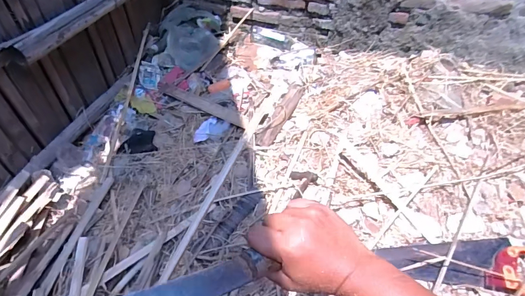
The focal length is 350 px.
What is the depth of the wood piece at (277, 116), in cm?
113.8
